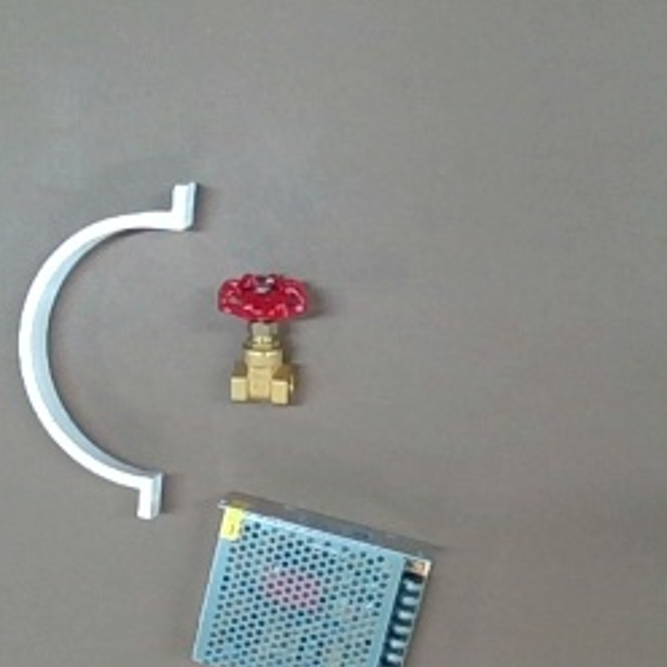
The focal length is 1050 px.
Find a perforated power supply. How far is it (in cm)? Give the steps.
Pixel: (310, 609)
Edges: (210, 575), (412, 630)
Size in pixels = sqrt((412 - 210)**2 + (630 - 575)**2) = 209 px
Actual size ~ 12.6 cm
Distance = focal length * actual size / size in pixels = 1050 * 12.6 / 209 = 63.3 cm
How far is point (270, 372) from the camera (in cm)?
60.5
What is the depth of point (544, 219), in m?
0.60
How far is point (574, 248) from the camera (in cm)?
59.9
